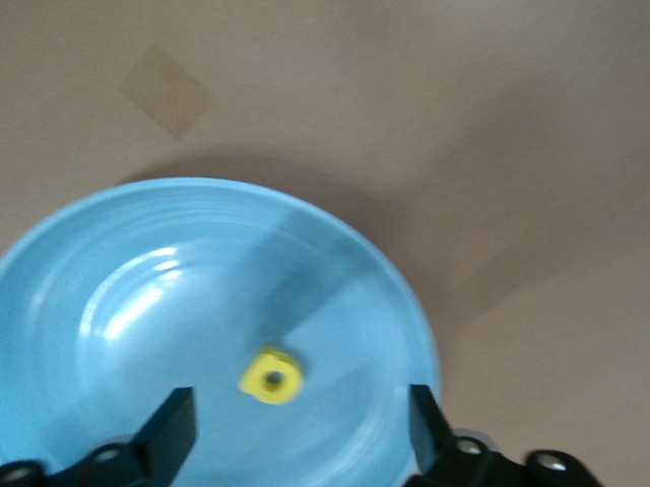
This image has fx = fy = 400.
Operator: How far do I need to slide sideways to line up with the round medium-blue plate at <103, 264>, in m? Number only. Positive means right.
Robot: -0.086
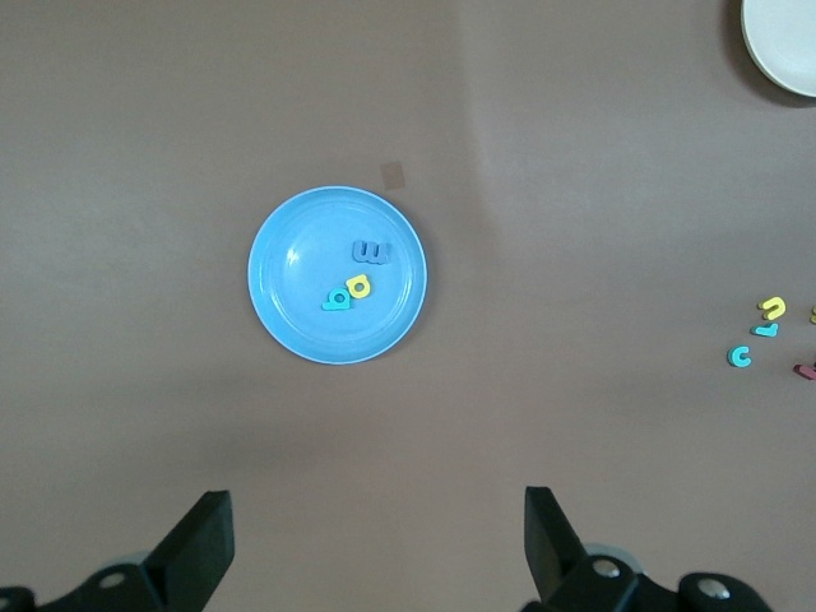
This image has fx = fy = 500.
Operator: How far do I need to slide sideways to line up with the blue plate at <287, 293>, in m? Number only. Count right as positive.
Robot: -0.133
